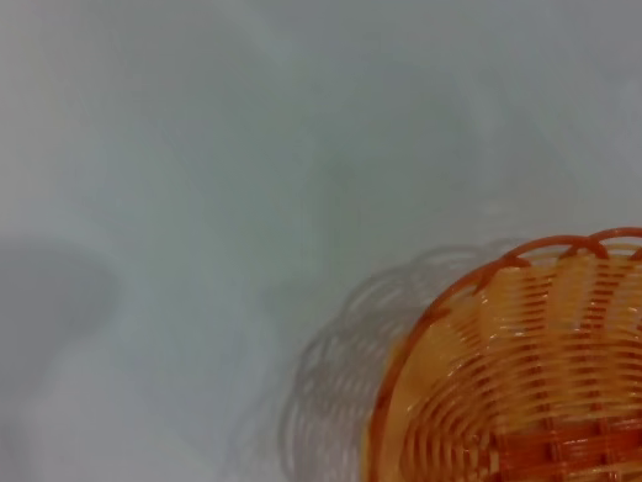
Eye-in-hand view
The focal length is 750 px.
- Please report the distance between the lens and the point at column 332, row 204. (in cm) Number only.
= 27.8
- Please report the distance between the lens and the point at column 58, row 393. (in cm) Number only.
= 23.1
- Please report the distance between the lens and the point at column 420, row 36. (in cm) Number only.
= 30.9
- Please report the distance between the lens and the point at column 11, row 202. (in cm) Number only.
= 24.1
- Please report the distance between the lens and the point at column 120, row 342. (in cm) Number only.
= 24.1
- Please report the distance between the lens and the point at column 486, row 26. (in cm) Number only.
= 32.1
